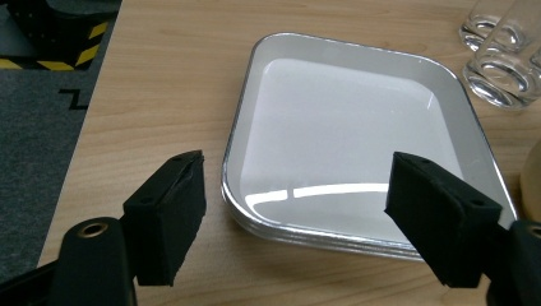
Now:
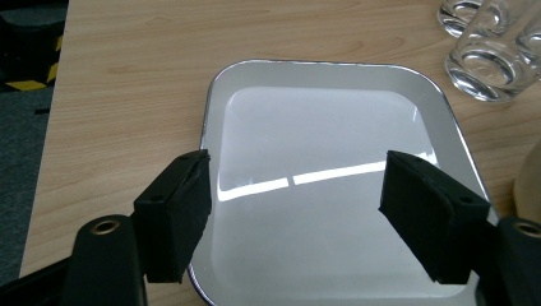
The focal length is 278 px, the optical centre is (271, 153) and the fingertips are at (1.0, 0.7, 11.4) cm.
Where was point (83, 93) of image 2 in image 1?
[135, 45]
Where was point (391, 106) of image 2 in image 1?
[412, 94]
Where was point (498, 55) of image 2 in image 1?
[513, 68]
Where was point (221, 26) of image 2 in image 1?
[263, 11]
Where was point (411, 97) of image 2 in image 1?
[432, 88]
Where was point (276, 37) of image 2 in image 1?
[310, 26]
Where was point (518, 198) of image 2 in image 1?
[524, 189]
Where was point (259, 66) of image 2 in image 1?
[296, 40]
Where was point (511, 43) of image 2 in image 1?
[525, 61]
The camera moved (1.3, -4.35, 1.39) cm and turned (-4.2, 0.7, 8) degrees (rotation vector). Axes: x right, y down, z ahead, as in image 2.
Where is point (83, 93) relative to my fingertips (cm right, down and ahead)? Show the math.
In image 1: (135, 45)
Lens distortion: small
Corrected for the turn = (135, 45) rotated by (4.2, -0.7, -8) degrees = (111, 41)
Disparity in y = 41 − 93 = -52 px
Pixels from centre = 41 − 153 = -112 px
Depth = (focal length × move down − pixels from centre × move ahead) ÷ disparity = (278 × (-4.35) − (-112) × 1.39) ÷ (-52) = (-1209.3 − (-155.68)) ÷ (-52) = -1053.62 ÷ (-52) = 20.3 cm
Right of the camera = (x − centre x) × depth ÷ focal length = (83 − 271) × 20.3 ÷ 278 = -13.7 cm
Down from the camera = (y − centre y) × depth ÷ focal length = (93 − 153) × 20.3 ÷ 278 = -4.4 cm
Offset = (right, down, depth) − fingertips = (-13.7, -4.4, 20.3) − (1.0, 0.7, 11.4) = (-14.7, -5.1, 8.9) cm
Would closing now pinch that exact spot? no
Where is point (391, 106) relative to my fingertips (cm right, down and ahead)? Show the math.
In image 1: (412, 94)
Lens distortion: small
Corrected for the turn = (412, 94) rotated by (4.2, -0.7, -8) degrees = (400, 54)
Disparity in y = 54 − 106 = -52 px
Pixels from centre = 54 − 153 = -99 px
Depth = (focal length × move down − pixels from centre × move ahead) ÷ disparity = (278 × (-4.35) − (-99) × 1.39) ÷ (-52) = (-1209.3 − (-137.61)) ÷ (-52) = -1071.69 ÷ (-52) = 20.6 cm
Right of the camera = (x − centre x) × depth ÷ focal length = (391 − 271) × 20.6 ÷ 278 = 8.9 cm
Down from the camera = (y − centre y) × depth ÷ focal length = (106 − 153) × 20.6 ÷ 278 = -3.5 cm
Offset = (right, down, depth) − fingertips = (8.9, -3.5, 20.6) − (1.0, 0.7, 11.4) = (7.9, -4.2, 9.2) cm
Would closing now pinch that exact spot? no
